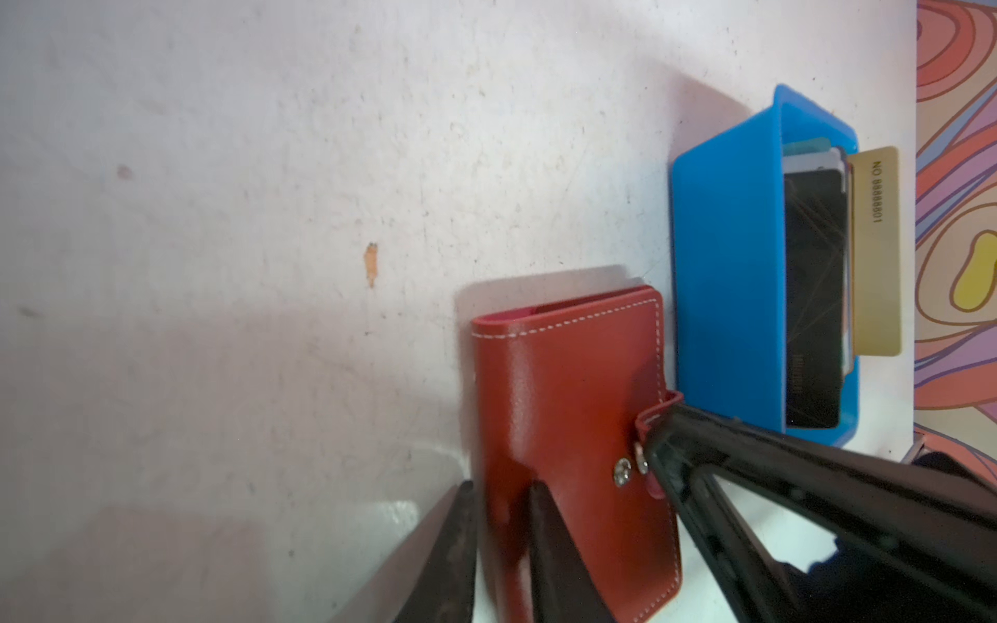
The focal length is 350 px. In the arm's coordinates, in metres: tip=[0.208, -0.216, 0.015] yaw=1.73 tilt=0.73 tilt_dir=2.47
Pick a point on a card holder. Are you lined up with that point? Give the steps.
Card holder: at (566, 388)
Spot straight below the gripper: (498, 507)
Offset right in the picture ≈ 0.018 m
Offset up in the picture ≈ 0.030 m
Picture right, in the arm's axes = (cos(yaw), sin(yaw)) = (cos(1.73), sin(1.73)) = (-0.159, 0.987)
Picture up, in the arm's axes = (-sin(yaw), cos(yaw)) = (-0.987, -0.159)
Move = offset right × picture right + offset up × picture up = 0.018 × (-0.159, 0.987) + 0.030 × (-0.987, -0.159) = (-0.032, 0.013) m
New position = tip + move = (0.208, -0.216) + (-0.032, 0.013) = (0.176, -0.203) m
Distance to move = √((-0.032)² + 0.013²) = 0.035 m
Lined up (within 0.02 m)? 0.035 ≥ 0.02, so no
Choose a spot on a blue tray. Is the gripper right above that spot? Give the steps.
Blue tray: at (723, 270)
Spot straight below the gripper: (498, 507)
Offset right in the picture ≈ 0.087 m
Offset up in the picture ≈ 0.063 m
Picture right, in the arm's axes = (cos(yaw), sin(yaw)) = (cos(1.73), sin(1.73)) = (-0.159, 0.987)
Picture up, in the arm's axes = (-sin(yaw), cos(yaw)) = (-0.987, -0.159)
Move = offset right × picture right + offset up × picture up = 0.087 × (-0.159, 0.987) + 0.063 × (-0.987, -0.159) = (-0.076, 0.076) m
New position = tip + move = (0.208, -0.216) + (-0.076, 0.076) = (0.132, -0.140) m
Distance to move = √((-0.076)² + 0.076²) = 0.107 m
Lined up (within 0.02 m)? 0.107 ≥ 0.02, so no
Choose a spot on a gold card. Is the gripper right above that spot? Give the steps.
Gold card: at (876, 248)
Spot straight below the gripper: (498, 507)
Offset right in the picture ≈ 0.172 m
Offset up in the picture ≈ 0.074 m
Picture right, in the arm's axes = (cos(yaw), sin(yaw)) = (cos(1.73), sin(1.73)) = (-0.159, 0.987)
Picture up, in the arm's axes = (-sin(yaw), cos(yaw)) = (-0.987, -0.159)
Move = offset right × picture right + offset up × picture up = 0.172 × (-0.159, 0.987) + 0.074 × (-0.987, -0.159) = (-0.100, 0.158) m
New position = tip + move = (0.208, -0.216) + (-0.100, 0.158) = (0.108, -0.058) m
Distance to move = √((-0.100)² + 0.158²) = 0.187 m
Lined up (within 0.02 m)? 0.187 ≥ 0.02, so no
